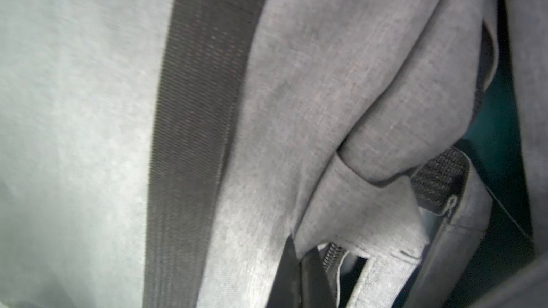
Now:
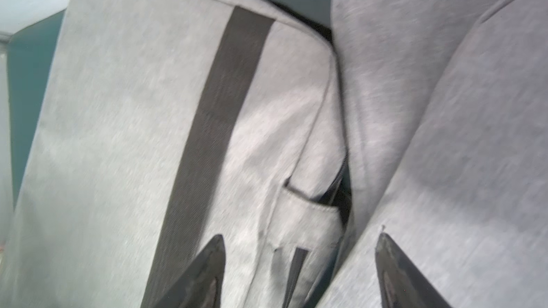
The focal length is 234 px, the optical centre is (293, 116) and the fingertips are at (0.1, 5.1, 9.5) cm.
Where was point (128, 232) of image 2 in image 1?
[110, 203]
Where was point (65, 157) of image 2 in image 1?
[3, 96]
